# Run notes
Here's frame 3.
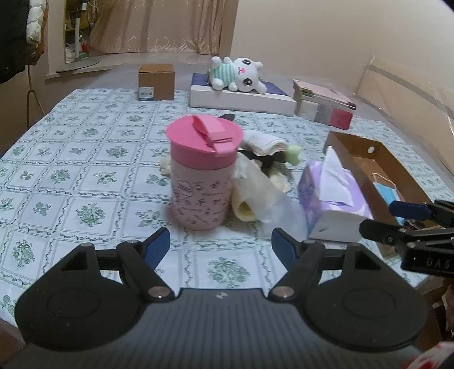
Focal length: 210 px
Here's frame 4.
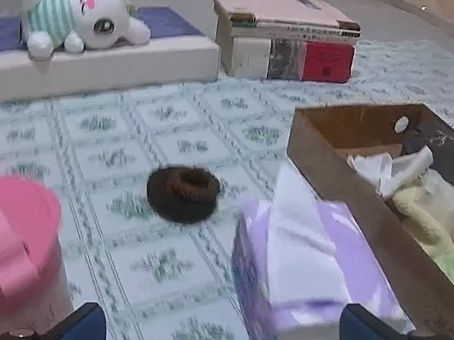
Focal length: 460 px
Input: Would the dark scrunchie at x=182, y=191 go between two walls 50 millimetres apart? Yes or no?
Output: No
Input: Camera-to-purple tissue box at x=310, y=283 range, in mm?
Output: 298
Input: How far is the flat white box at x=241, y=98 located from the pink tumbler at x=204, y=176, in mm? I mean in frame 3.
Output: 479
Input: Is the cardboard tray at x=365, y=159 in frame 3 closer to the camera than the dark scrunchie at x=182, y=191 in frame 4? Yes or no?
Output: No
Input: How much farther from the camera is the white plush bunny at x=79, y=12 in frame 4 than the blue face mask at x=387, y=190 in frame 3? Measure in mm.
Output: 157
